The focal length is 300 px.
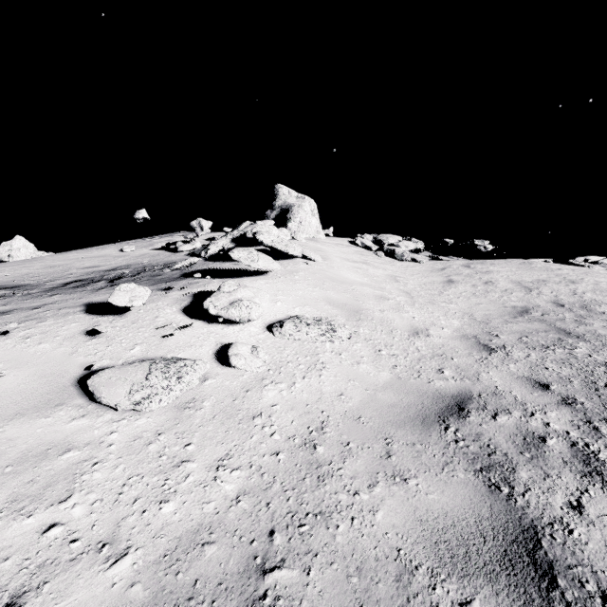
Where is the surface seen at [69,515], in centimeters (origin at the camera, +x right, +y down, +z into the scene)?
(-154, 140, 200)

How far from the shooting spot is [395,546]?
70.6 inches

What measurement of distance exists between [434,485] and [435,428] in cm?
77

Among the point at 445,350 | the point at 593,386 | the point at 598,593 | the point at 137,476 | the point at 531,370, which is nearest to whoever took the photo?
the point at 598,593

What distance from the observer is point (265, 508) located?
2096 millimetres

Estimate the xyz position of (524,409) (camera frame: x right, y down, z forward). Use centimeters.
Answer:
(235, 113, 324)

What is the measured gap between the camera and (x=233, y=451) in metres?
2.61

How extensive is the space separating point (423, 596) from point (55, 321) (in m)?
5.35

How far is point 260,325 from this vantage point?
4.67 m

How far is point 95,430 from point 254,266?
4.05m

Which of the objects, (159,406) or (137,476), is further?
(159,406)

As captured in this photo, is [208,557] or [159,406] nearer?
[208,557]

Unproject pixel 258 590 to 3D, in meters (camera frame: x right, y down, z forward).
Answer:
(-0.24, 1.51, 1.60)

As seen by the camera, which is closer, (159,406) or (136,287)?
(159,406)

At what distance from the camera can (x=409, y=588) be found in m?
1.58

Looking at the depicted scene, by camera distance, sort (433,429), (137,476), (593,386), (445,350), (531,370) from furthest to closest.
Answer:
(445,350) → (531,370) → (593,386) → (433,429) → (137,476)

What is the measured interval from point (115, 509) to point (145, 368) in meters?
1.46

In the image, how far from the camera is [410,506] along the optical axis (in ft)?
6.77

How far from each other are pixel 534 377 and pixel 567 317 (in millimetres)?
4653

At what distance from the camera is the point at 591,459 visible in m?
2.48

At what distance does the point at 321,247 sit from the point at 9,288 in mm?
9361

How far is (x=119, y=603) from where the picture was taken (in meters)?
1.57

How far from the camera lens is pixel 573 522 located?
6.33ft
